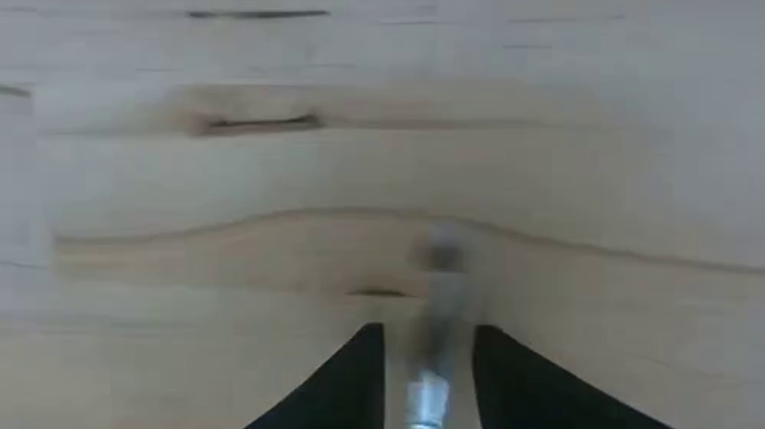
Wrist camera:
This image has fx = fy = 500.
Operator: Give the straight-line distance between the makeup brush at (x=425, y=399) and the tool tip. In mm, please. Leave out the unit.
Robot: 14
